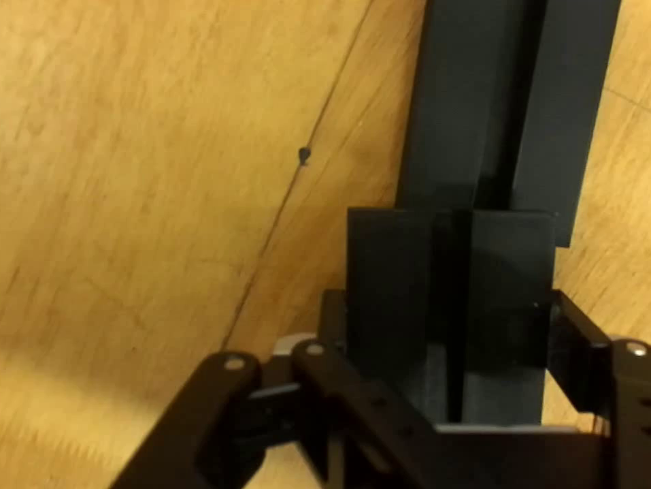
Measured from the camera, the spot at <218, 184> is 18.2 cm away.
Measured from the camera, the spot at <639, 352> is 11.6 cm away.
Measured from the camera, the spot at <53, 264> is 18.4 cm away.
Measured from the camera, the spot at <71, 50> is 17.3 cm away.
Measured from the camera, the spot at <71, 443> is 19.5 cm away.
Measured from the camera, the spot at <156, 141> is 17.9 cm away.
